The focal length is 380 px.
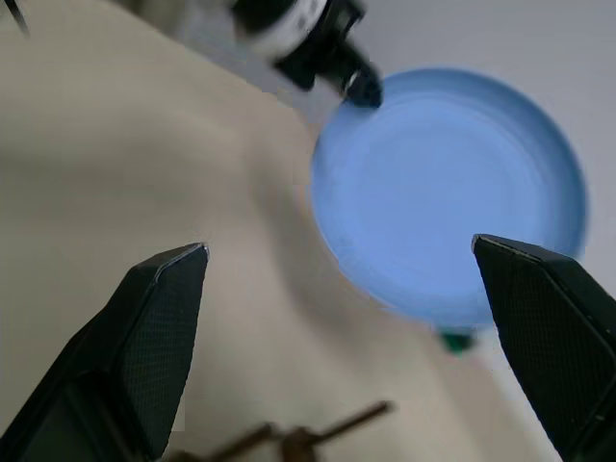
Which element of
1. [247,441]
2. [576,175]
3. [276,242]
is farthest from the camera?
[276,242]

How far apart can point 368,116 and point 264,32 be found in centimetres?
11.8

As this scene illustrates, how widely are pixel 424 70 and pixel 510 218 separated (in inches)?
5.55

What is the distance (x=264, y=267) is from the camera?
14.74 inches

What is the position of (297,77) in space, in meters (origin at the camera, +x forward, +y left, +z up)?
(0.294, 0.004, 0.119)

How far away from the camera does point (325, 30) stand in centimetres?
26.9

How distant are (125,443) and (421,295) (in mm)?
249

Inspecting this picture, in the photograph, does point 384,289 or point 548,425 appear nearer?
point 548,425

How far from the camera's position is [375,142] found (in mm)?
329

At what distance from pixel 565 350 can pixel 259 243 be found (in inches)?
13.45

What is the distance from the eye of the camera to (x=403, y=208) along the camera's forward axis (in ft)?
1.020

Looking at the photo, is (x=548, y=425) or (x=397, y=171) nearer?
(x=548, y=425)

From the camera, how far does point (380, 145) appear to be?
32.7 centimetres

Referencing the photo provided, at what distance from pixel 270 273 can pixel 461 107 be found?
0.745 feet

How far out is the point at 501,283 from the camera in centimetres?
8.7

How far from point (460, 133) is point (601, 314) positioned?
0.283 meters

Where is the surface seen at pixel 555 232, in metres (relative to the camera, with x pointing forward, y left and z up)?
(0.284, -0.190, -0.001)

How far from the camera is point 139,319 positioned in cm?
6.3

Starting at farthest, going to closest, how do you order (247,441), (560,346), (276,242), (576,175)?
(276,242) → (576,175) → (247,441) → (560,346)

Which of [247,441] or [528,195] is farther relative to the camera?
[528,195]

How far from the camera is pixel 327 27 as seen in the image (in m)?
0.268

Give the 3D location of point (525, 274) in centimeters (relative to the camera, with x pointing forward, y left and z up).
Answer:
(7.8, -4.6, -0.9)

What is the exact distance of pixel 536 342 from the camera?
0.074m
